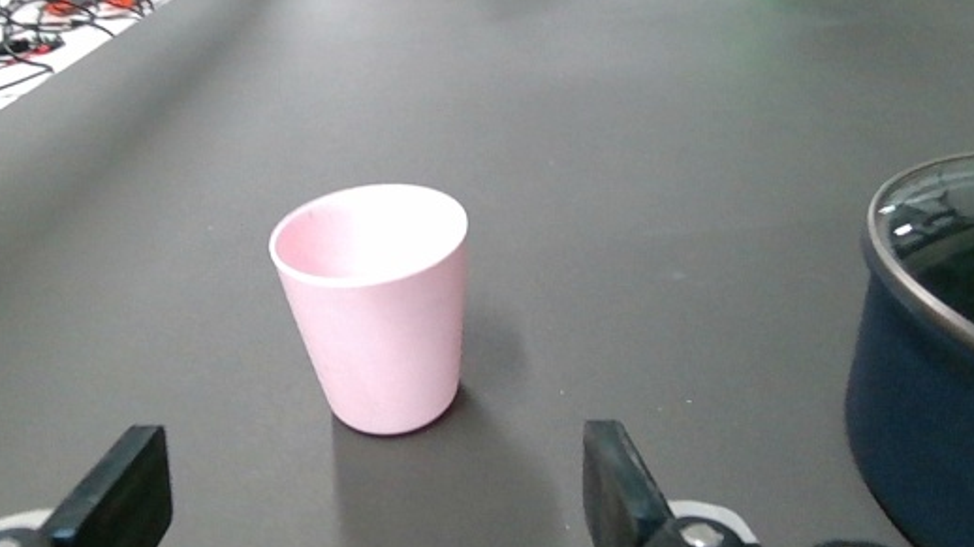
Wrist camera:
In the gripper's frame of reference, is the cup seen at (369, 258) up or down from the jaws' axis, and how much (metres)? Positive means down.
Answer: -0.023
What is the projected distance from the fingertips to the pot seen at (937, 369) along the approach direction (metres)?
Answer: 0.045
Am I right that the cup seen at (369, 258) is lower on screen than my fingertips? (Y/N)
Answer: N
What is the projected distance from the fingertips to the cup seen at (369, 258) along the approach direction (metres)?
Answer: 0.156
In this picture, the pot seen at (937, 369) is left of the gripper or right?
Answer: right
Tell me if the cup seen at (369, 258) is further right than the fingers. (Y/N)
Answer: N
